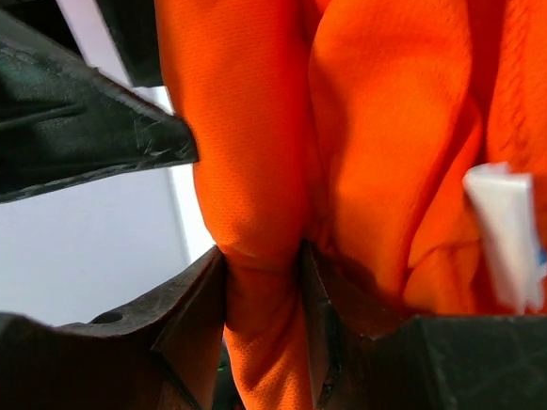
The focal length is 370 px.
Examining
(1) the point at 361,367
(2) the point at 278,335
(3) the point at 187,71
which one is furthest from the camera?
(2) the point at 278,335

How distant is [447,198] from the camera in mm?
97

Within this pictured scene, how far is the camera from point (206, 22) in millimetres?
101

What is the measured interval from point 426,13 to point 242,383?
0.440ft

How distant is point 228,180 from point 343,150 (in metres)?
0.036

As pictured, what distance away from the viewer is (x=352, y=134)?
0.111m

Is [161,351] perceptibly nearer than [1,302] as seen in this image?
Yes

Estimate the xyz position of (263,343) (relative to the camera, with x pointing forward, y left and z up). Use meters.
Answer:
(0.132, 0.004, -0.050)

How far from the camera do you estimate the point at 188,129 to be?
0.110 meters

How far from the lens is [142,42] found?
182mm

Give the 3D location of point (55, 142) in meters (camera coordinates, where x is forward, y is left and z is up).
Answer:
(0.117, 0.069, 0.020)

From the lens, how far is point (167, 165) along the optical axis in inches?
4.56

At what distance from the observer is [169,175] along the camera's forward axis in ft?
2.248

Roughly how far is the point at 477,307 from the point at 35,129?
14.0 cm

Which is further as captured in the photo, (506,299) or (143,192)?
(143,192)

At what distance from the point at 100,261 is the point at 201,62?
2.091 ft

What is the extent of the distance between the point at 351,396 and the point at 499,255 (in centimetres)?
5.5

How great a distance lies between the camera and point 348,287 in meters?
0.096

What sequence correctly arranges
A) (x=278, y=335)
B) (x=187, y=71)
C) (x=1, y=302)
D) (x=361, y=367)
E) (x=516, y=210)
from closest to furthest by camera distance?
1. (x=361, y=367)
2. (x=516, y=210)
3. (x=187, y=71)
4. (x=278, y=335)
5. (x=1, y=302)

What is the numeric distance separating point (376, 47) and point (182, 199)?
533 millimetres

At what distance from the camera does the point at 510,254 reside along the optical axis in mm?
88

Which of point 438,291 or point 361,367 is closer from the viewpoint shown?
point 361,367

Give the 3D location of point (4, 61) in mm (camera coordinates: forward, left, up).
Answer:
(104, 76, 40)
